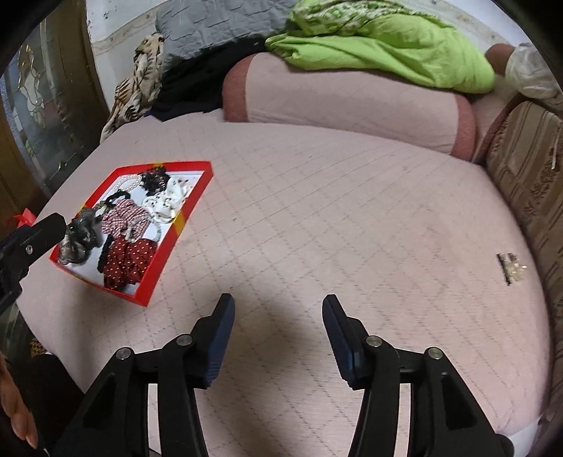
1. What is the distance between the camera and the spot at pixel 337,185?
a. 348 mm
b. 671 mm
a
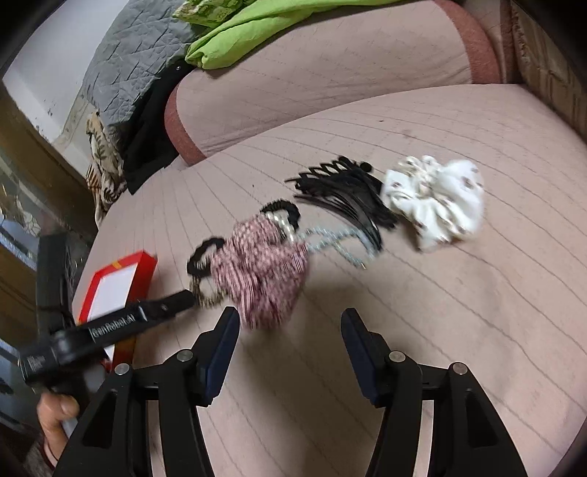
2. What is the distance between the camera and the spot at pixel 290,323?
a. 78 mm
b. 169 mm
b
